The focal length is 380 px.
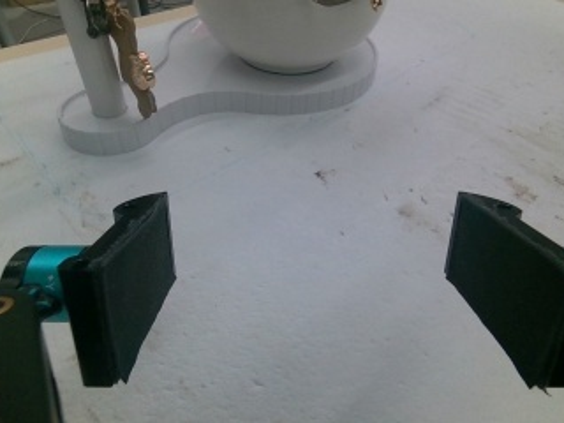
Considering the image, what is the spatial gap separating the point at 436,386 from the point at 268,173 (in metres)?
0.134

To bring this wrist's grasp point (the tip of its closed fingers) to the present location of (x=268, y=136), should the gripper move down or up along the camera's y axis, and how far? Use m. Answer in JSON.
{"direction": "up", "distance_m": 0.056}

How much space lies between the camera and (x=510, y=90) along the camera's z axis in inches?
12.51

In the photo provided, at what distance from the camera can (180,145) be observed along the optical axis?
234 millimetres

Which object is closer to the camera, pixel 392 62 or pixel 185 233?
pixel 185 233

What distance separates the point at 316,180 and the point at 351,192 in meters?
0.021

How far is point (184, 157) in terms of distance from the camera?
0.741 ft

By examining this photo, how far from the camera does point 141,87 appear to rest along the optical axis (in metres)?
0.202

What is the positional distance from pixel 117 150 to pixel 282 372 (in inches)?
6.27

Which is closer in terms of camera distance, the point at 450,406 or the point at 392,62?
the point at 450,406

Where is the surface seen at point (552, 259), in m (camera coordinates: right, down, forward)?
(0.051, 0.009, 0.072)

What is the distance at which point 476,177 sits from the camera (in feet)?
0.757

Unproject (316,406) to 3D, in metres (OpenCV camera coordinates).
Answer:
(0.012, 0.069, 0.134)

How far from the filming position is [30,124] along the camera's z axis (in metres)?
0.239

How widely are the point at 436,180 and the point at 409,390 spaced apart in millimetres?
128

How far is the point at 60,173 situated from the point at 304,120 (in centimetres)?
15.3

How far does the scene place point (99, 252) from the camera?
7.1cm

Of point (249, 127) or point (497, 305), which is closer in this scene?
point (497, 305)

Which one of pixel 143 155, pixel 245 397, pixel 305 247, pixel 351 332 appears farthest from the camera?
pixel 143 155

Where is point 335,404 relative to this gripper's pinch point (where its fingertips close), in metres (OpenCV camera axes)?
(0.011, 0.061, 0.021)

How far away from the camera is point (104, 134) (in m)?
0.217

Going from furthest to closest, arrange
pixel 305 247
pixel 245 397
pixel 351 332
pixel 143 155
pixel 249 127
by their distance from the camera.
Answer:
pixel 249 127 > pixel 143 155 > pixel 305 247 > pixel 351 332 > pixel 245 397

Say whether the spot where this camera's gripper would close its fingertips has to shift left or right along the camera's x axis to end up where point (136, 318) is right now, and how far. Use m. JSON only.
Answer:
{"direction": "left", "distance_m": 0.039}

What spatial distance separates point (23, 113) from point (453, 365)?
0.930 feet

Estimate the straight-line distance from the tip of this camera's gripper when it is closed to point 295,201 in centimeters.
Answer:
9.3

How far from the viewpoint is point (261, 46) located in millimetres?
242

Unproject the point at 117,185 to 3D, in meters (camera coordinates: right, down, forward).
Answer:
(-0.089, -0.014, 0.205)
